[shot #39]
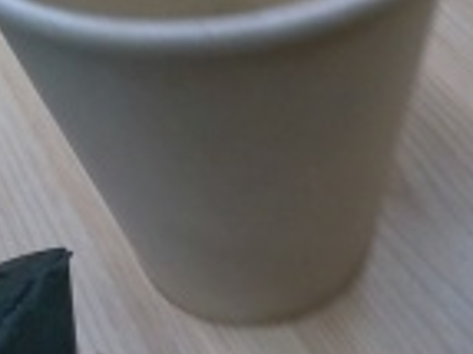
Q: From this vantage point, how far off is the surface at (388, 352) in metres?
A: Depth: 0.139 meters.
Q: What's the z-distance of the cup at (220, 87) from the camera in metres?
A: Close to 0.081 meters.
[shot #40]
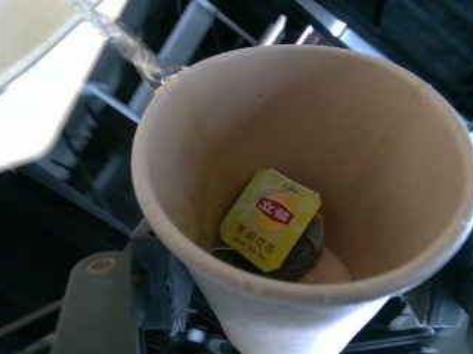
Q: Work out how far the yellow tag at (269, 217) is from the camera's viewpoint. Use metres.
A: The depth is 0.126 meters.
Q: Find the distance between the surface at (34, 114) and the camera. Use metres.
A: About 0.384 meters.
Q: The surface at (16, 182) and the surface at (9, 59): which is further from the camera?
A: The surface at (16, 182) is more distant.
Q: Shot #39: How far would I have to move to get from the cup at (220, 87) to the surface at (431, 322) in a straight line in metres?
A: About 0.083 meters, straight-line.
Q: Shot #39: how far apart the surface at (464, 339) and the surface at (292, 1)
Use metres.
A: Just about 0.074 meters.
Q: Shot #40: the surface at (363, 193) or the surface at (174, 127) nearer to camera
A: The surface at (174, 127) is closer to the camera.
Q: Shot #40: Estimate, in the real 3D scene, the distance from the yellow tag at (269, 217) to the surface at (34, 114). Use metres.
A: Somewhere around 0.366 meters.
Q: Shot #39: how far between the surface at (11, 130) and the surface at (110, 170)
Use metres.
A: Somewhere around 0.093 meters.
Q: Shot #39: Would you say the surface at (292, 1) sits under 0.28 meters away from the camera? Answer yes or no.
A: yes
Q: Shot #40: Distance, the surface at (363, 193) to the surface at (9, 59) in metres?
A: approx 0.325 meters
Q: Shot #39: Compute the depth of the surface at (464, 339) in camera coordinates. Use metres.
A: Looks like 0.139 meters.
